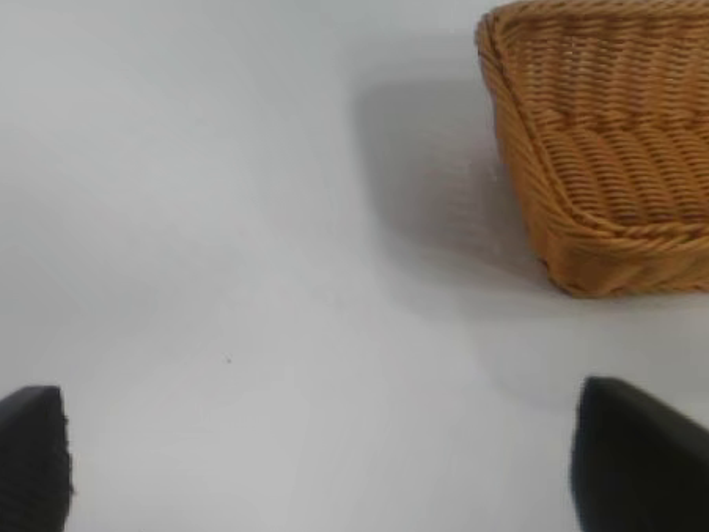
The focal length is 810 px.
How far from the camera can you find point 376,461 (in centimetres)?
39.1

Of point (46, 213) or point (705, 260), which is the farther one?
point (46, 213)

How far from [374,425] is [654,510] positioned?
1.010 feet

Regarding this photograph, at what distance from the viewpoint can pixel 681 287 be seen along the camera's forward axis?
1.487 ft

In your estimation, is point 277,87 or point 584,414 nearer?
point 584,414

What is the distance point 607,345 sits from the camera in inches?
17.57

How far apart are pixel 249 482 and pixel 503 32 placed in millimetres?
294

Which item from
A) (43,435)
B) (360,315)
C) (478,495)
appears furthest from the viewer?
(360,315)

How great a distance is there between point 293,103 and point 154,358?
220mm

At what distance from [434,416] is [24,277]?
9.26 inches

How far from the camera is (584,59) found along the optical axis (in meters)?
0.514

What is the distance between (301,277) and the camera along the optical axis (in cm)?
46.0

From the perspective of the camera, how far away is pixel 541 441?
405mm

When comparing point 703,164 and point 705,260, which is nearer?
point 705,260

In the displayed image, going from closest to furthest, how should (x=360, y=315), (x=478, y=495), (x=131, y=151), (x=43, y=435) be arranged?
(x=43, y=435)
(x=478, y=495)
(x=360, y=315)
(x=131, y=151)

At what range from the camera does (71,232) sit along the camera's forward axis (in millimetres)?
468

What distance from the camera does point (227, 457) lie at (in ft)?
1.267

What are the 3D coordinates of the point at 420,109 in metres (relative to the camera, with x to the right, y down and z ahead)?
(0.045, -0.108, 0.562)

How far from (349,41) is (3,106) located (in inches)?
9.71

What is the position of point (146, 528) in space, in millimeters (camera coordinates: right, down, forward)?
(-93, 117, 361)

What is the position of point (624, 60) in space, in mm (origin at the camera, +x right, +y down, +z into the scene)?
(170, -129, 519)

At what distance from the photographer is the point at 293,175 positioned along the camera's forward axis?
0.512m

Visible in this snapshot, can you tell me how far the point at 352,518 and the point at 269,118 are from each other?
0.281m
